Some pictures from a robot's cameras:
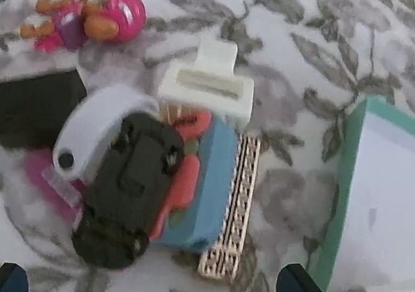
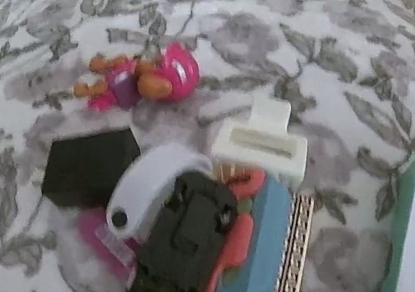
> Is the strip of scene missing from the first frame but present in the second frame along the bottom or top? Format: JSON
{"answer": "top"}
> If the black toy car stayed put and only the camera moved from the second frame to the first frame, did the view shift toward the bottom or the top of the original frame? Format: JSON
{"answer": "the bottom"}
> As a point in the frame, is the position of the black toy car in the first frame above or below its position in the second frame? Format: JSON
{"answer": "above"}
